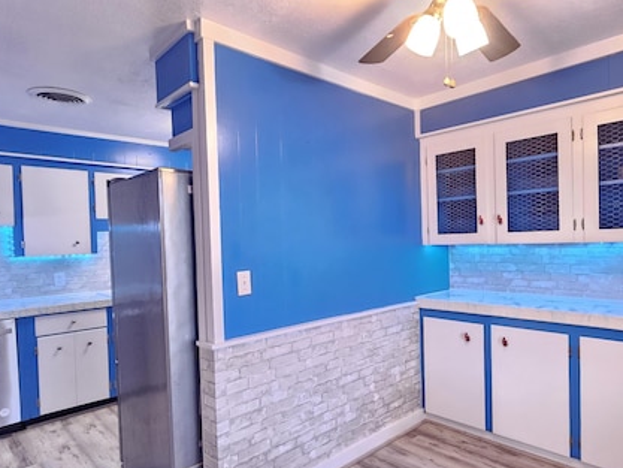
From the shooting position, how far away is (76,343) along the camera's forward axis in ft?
12.2

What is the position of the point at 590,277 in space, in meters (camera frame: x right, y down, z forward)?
(1.93, 0.30, 2.62)

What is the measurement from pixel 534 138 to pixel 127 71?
8.59 feet

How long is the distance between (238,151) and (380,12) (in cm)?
97

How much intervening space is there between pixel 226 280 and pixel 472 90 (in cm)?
215

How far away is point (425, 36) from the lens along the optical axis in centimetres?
151

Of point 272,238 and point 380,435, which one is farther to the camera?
point 380,435

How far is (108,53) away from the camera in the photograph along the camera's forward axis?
249 centimetres

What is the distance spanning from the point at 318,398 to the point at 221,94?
1.78m

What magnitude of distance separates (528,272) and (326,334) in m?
1.64

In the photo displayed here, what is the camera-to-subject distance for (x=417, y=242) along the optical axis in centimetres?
322

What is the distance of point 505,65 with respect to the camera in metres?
2.59

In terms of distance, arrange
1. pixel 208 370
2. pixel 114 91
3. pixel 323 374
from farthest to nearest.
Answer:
pixel 114 91
pixel 323 374
pixel 208 370

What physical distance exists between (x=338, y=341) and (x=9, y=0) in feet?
7.57

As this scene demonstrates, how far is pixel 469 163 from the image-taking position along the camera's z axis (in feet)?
9.76

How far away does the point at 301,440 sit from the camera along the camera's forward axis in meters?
2.36

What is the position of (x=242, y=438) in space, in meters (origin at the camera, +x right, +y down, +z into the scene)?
(-0.34, 1.06, 2.14)

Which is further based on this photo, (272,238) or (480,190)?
(480,190)

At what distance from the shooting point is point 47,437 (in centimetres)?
331

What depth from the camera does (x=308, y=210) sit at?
251cm

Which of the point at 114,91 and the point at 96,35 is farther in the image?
the point at 114,91

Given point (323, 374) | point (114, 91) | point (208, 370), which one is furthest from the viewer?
point (114, 91)

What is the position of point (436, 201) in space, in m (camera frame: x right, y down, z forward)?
(1.01, -0.26, 3.21)
